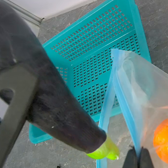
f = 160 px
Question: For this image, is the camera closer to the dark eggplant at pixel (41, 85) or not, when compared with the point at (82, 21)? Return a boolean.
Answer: True

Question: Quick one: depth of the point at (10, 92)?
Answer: 0.122 m

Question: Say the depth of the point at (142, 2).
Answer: 0.445 m

